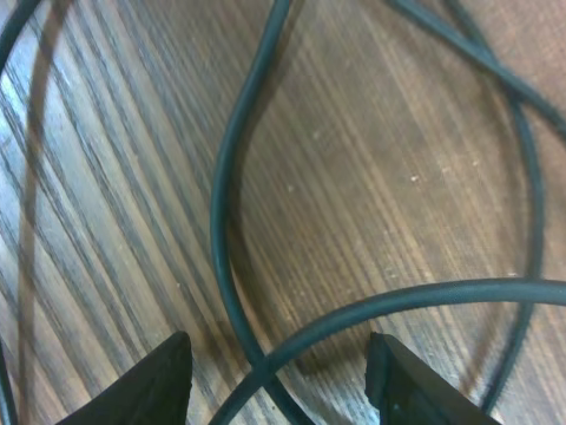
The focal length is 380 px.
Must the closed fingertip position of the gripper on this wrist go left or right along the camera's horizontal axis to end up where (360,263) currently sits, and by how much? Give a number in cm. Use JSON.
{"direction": "right", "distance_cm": 2.0}

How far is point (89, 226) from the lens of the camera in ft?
0.331

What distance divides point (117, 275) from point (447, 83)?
101mm

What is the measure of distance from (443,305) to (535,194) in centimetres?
3.9

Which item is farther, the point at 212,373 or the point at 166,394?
the point at 212,373

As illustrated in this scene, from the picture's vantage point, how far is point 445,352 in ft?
0.338

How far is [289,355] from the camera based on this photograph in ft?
0.337

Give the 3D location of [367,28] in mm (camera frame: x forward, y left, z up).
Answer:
(100, -22, 48)

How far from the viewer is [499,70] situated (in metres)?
0.100

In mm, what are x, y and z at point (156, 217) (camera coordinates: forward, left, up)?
(101, 33, -1)

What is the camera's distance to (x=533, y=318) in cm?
10.3

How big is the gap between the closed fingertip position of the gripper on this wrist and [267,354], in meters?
0.010

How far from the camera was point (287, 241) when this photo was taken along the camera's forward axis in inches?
3.99

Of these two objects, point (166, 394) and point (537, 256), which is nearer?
point (166, 394)

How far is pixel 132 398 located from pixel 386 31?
101 mm

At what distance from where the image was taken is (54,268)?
0.101 m

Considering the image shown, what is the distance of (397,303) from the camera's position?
0.335 ft

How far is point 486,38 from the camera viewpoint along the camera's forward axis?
100mm

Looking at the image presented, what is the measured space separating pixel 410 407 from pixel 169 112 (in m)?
0.087

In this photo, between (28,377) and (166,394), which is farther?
(28,377)

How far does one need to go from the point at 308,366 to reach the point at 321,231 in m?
0.036

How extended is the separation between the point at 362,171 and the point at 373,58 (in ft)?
0.098

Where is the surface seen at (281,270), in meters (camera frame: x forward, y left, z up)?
(0.102, 0.000, -0.015)

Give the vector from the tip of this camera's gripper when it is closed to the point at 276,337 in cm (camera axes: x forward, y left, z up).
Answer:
(0.8, 0.2, 0.1)
